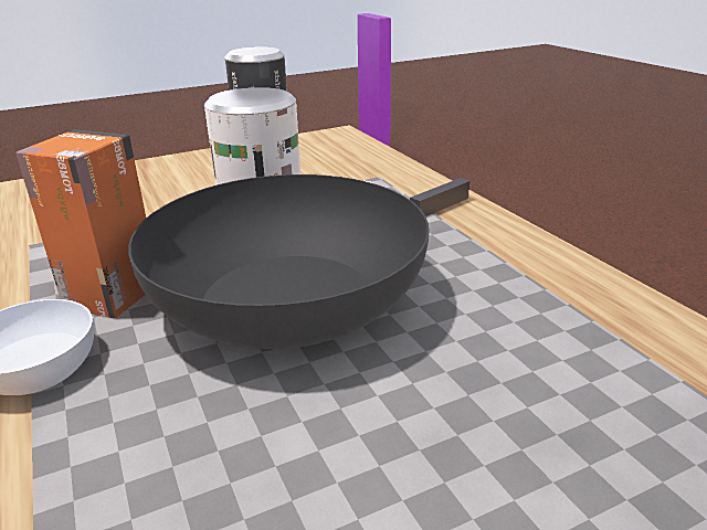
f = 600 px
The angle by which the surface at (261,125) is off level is 90 deg.
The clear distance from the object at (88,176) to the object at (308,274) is 0.005 meters.
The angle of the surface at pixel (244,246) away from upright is 51 deg.
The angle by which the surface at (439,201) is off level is 90 deg.
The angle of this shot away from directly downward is 61 deg.
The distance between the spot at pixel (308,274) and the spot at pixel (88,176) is 0.164 meters.
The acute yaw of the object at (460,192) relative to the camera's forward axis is 49 deg.
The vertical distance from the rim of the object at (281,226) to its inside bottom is 0.054 meters.
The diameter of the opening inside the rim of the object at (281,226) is 0.190 meters.
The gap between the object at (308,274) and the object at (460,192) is 0.076 meters.
